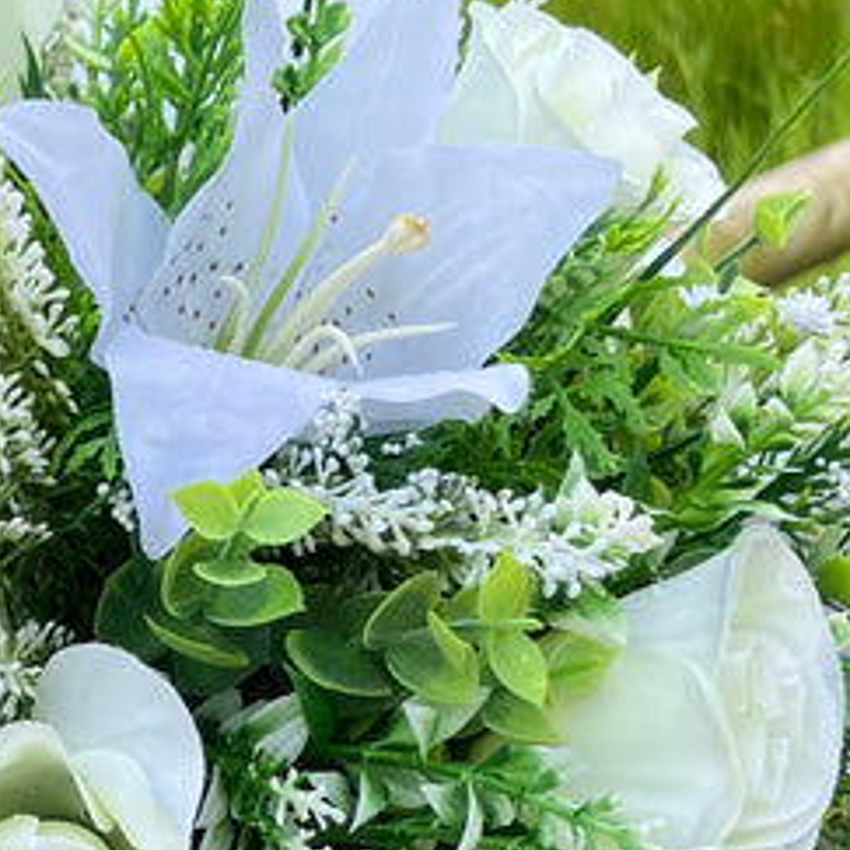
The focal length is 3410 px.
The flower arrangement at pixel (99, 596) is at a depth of 24.7 inches.
